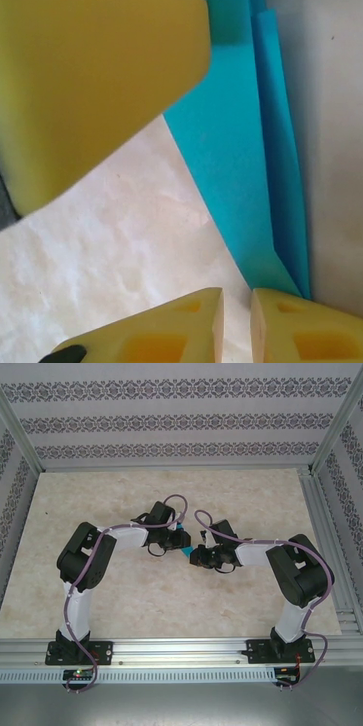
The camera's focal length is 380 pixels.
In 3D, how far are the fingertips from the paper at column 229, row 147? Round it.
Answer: Approx. 4 centimetres.
